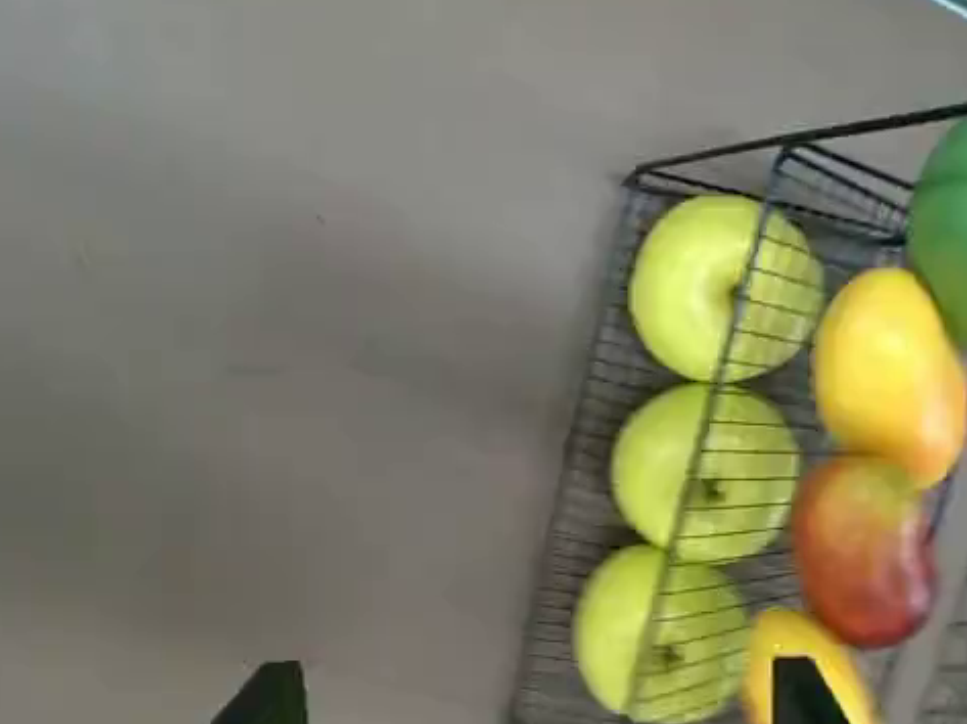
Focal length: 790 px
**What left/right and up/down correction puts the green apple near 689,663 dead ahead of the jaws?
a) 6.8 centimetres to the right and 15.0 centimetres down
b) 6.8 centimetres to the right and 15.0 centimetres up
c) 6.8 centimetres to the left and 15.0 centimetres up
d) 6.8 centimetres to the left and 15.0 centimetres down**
a

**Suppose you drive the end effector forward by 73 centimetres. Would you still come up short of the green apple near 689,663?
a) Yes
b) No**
b

